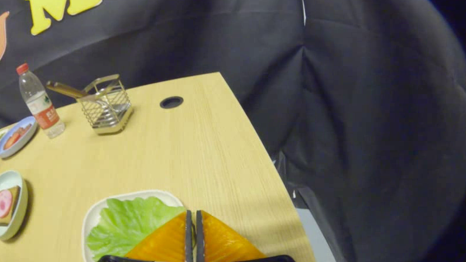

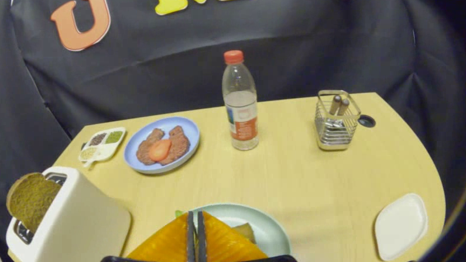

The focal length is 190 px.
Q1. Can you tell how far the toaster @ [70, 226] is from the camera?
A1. 0.14 metres

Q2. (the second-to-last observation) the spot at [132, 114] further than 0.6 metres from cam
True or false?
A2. False

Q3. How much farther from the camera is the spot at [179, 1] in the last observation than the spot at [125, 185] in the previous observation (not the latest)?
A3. 0.25 metres

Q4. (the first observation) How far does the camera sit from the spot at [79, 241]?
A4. 0.14 metres

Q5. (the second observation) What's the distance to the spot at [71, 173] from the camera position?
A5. 0.19 metres

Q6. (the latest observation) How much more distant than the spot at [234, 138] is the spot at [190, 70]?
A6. 0.22 metres

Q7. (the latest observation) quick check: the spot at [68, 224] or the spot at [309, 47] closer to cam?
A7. The spot at [68, 224]

